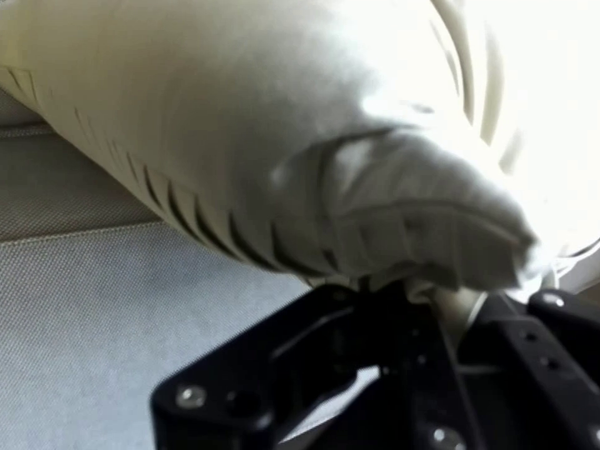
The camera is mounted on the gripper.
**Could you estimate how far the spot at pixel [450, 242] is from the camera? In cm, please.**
about 9.0 cm

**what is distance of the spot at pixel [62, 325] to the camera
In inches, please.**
about 9.3 in

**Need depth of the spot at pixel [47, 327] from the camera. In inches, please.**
about 9.2 in

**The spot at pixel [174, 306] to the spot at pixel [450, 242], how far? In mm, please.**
about 212 mm

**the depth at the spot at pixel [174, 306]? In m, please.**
about 0.270 m

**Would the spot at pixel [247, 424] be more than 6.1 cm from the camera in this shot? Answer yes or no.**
yes

